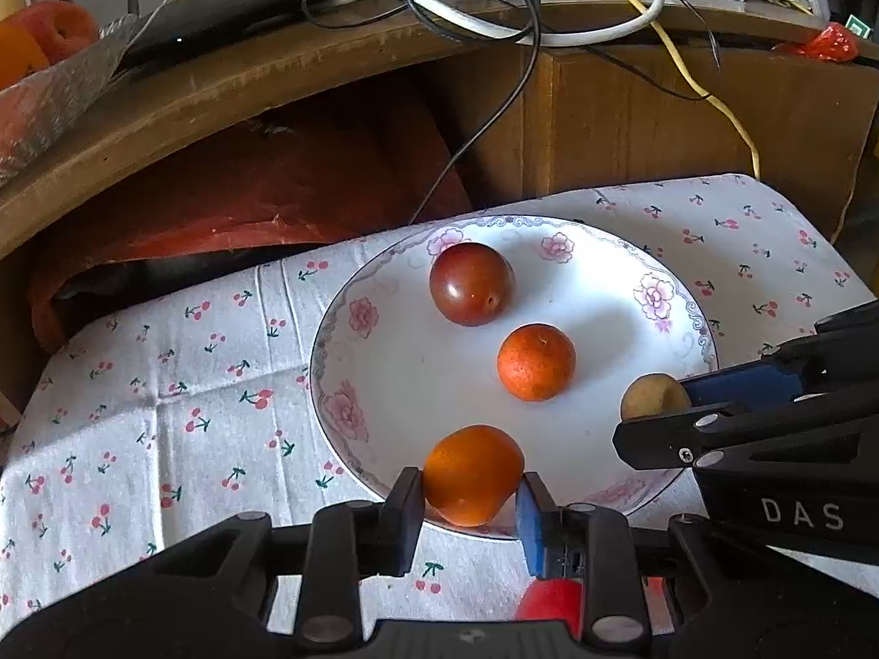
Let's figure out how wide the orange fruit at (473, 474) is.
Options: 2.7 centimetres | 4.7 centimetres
2.7 centimetres
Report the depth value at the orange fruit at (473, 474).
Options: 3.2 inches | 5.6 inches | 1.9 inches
5.6 inches
